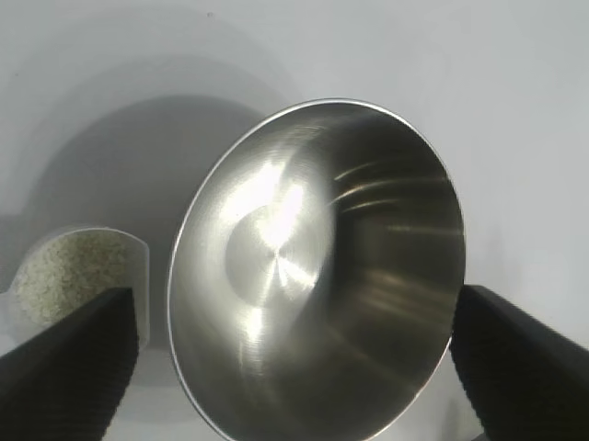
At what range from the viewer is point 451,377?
1.384 feet

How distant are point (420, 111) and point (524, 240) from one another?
0.178 meters

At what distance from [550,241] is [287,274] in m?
0.309

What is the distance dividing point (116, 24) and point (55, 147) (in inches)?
3.51

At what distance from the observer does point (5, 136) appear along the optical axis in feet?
0.914

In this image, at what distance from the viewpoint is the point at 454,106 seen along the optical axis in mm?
429

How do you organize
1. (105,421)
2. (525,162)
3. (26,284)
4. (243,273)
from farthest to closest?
(525,162), (243,273), (26,284), (105,421)

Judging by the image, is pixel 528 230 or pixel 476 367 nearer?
pixel 476 367

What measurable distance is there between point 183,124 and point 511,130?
31.5 cm

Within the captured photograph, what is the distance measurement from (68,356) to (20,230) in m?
0.230

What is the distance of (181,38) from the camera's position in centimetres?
32.8

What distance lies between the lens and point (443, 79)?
0.422 metres

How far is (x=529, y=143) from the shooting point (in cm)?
47.5

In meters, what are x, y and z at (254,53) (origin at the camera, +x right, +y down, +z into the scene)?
(-0.034, -0.114, 0.352)

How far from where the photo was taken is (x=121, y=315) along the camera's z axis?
4.44 inches

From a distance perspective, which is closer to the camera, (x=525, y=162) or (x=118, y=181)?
(x=118, y=181)

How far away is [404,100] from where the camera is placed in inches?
15.91

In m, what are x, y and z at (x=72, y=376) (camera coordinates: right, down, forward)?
(-0.042, 0.031, 0.089)

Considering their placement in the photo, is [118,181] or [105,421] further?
[118,181]

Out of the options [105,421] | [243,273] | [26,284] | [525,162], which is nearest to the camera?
[105,421]

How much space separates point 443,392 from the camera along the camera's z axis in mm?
423

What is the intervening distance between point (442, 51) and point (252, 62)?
0.584ft

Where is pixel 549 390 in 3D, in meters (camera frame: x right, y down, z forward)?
(0.042, 0.031, 0.080)
